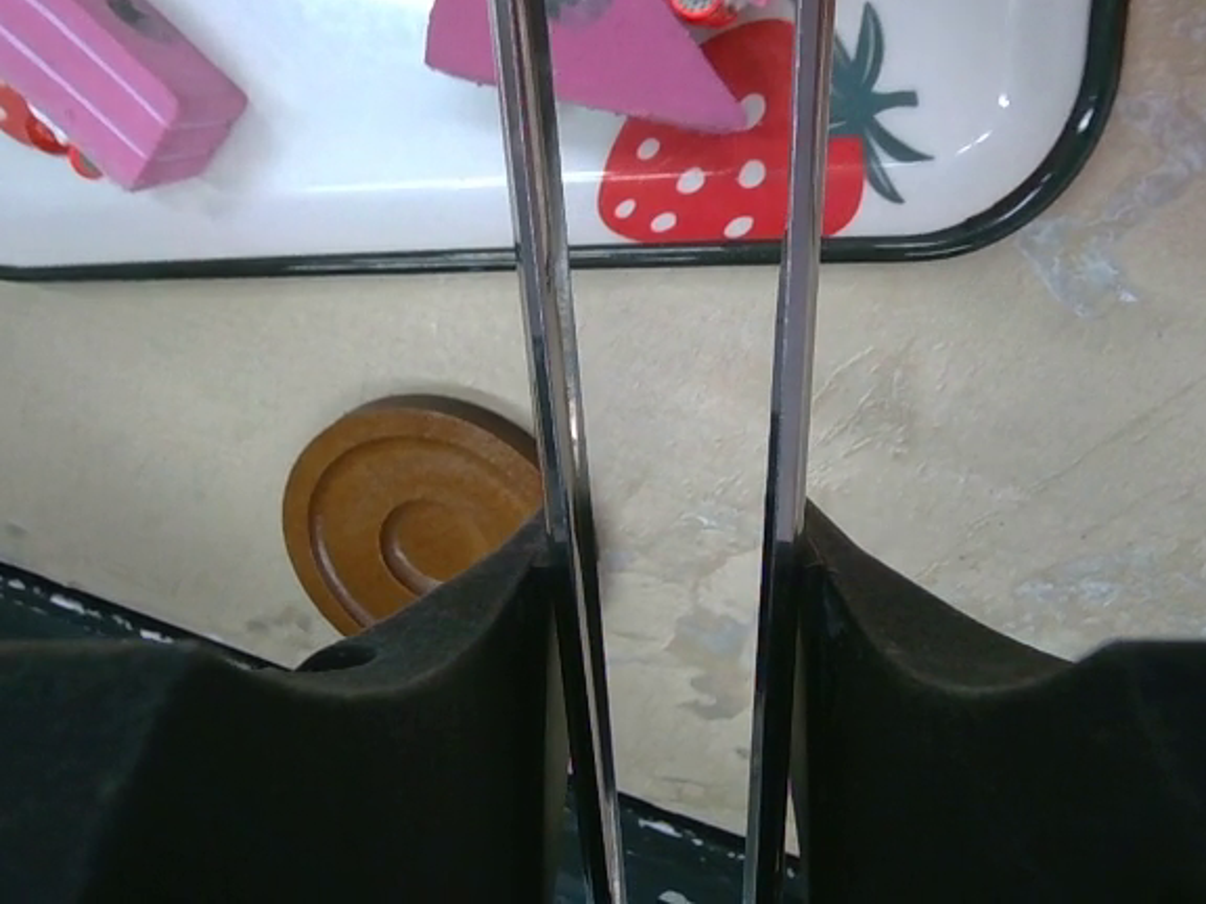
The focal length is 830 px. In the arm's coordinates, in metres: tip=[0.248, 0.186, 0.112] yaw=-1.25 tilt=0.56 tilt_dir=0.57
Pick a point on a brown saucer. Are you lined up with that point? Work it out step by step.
Brown saucer: at (415, 486)
Going straight down, the gripper lands at: (733, 346)
Error right in the picture ≈ -0.104 m
Error up in the picture ≈ -0.049 m
Picture right, in the arm's axes = (cos(yaw), sin(yaw)) = (cos(-1.25), sin(-1.25)) = (0.315, -0.949)
Picture up, in the arm's axes = (-sin(yaw), cos(yaw)) = (0.949, 0.315)
Move = error right × picture right + error up × picture up = -0.104 × (0.315, -0.949) + (-0.049) × (0.949, 0.315) = (-0.079, 0.083) m
Goal = tip + move = (0.248, 0.186) + (-0.079, 0.083) = (0.169, 0.269) m
Distance to move = √((-0.079)² + 0.083²) = 0.115 m
Lined up (within 0.02 m)? 0.115 ≥ 0.02, so no
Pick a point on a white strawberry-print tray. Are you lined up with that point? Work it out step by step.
White strawberry-print tray: at (978, 5)
Going straight down, the gripper lands at: (733, 346)
Error right in the picture ≈ 0.059 m
Error up in the picture ≈ 0.091 m
Picture right, in the arm's axes = (cos(yaw), sin(yaw)) = (cos(-1.25), sin(-1.25)) = (0.315, -0.949)
Picture up, in the arm's axes = (-sin(yaw), cos(yaw)) = (0.949, 0.315)
Move = error right × picture right + error up × picture up = 0.059 × (0.315, -0.949) + 0.091 × (0.949, 0.315) = (0.105, -0.027) m
Goal = tip + move = (0.248, 0.186) + (0.105, -0.027) = (0.353, 0.159) m
Distance to move = √(0.105² + (-0.027)²) = 0.108 m
Lined up (within 0.02 m)? 0.108 ≥ 0.02, so no
